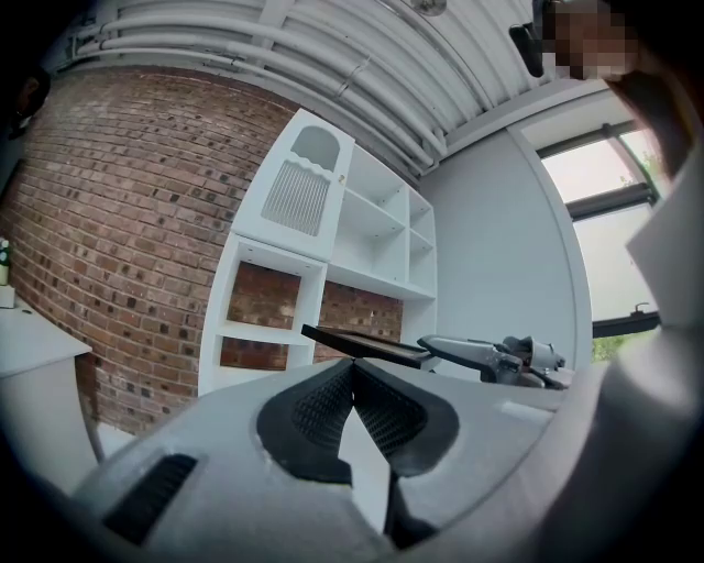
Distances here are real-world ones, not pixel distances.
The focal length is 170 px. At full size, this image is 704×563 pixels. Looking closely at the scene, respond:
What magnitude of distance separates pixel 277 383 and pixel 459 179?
184.0 centimetres

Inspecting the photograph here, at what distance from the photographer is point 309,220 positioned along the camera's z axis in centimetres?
50.1

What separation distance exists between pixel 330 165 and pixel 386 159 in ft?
3.69

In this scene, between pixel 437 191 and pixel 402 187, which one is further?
pixel 437 191

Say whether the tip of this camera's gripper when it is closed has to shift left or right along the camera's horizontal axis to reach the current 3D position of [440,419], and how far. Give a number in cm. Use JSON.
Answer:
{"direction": "right", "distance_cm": 2.3}

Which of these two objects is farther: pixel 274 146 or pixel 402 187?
pixel 402 187

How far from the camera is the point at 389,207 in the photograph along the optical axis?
966mm

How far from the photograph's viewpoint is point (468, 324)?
0.99 m

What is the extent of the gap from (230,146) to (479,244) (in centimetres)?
169.7

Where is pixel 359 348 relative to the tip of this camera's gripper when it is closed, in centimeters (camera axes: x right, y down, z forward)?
(-0.1, 1.7, 5.1)

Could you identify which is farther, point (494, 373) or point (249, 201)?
point (249, 201)

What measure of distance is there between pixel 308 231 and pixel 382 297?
0.72 m

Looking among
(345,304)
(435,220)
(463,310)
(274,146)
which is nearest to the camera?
(274,146)

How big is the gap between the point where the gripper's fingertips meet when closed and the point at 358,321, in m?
0.86

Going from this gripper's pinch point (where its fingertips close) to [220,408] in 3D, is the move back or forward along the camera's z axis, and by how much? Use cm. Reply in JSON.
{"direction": "back", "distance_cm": 6.5}

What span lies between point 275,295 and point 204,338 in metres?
0.40

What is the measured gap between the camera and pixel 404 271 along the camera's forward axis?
2.527 feet

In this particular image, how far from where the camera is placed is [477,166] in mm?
1106

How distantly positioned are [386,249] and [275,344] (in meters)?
0.74

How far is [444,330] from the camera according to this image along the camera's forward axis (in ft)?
3.66

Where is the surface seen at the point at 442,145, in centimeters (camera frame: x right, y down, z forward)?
(77.5, -114.8, 109.5)

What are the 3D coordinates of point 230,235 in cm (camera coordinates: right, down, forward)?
(-32.1, -11.4, 37.4)

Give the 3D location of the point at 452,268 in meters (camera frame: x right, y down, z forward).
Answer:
(0.779, -0.079, 1.178)

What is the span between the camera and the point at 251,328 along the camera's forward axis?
0.48 m

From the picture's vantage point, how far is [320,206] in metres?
0.53

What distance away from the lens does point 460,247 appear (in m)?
1.16

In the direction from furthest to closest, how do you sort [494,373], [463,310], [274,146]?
[463,310], [274,146], [494,373]
